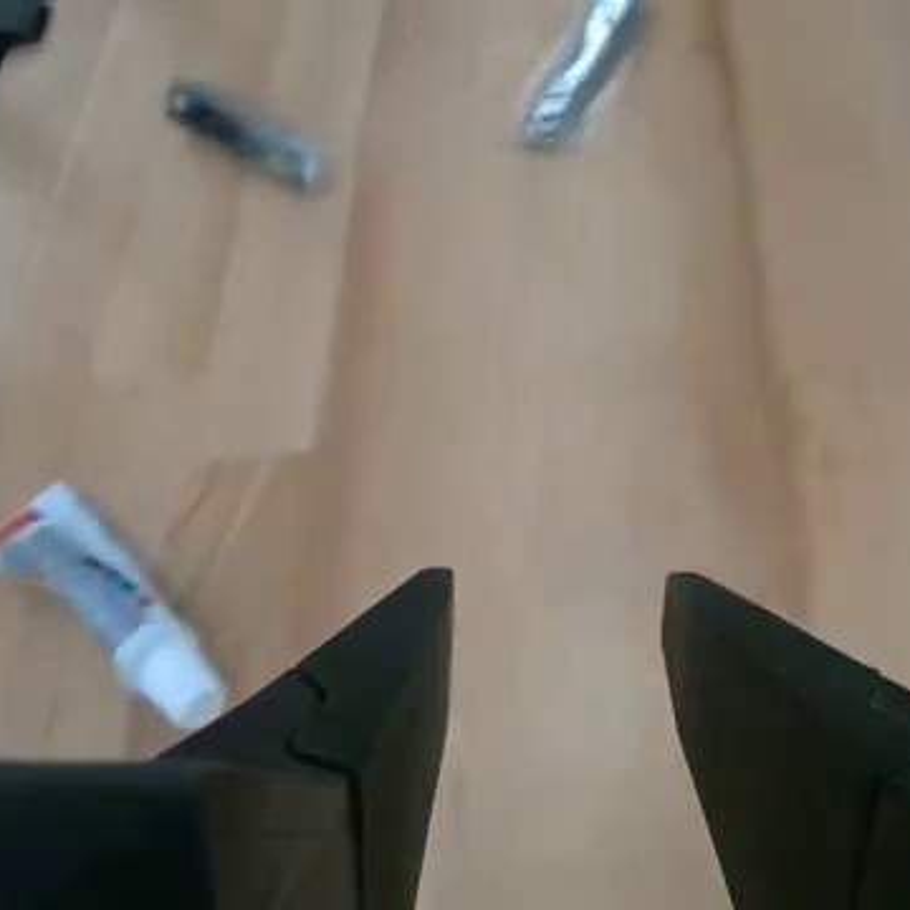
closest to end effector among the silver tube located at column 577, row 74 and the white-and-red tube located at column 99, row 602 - The white-and-red tube
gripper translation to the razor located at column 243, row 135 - Left 0.106 m, up 0.062 m, forward 0.235 m
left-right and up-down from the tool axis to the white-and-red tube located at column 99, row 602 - Left 0.120 m, down 0.061 m
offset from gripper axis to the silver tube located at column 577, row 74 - Right 0.017 m, up 0.081 m
